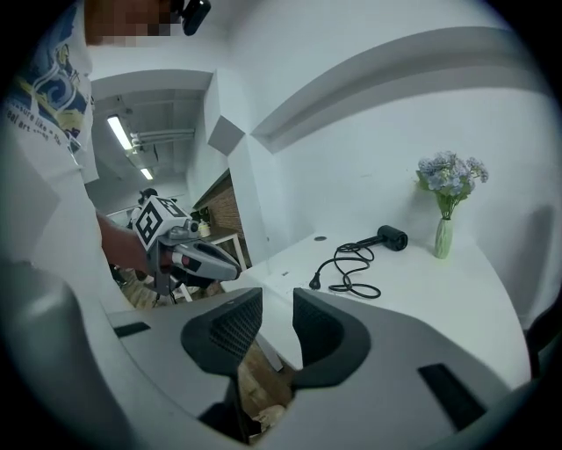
Estimate the distance between the camera and pixel [173, 178]. I need it in m. The camera is 4.55 meters from pixel [173, 178].
I want to know how far pixel [317, 213] is from pixel [169, 157]. I need it in m. They're about 5.52 meters apart.
Please report the distance between the lens and pixel [253, 120]. I need it in m. Pixel [253, 120] sits about 0.79 meters away.
Is the gap between the camera and pixel [204, 191] smaller than 3.8 meters? yes
In this picture, how far from the camera is pixel [176, 173]? I need it in m. About 4.60 meters from the camera.
Compute the depth of pixel [169, 157] in camera coordinates. I need it in m. It's roughly 3.63 meters from the lens.
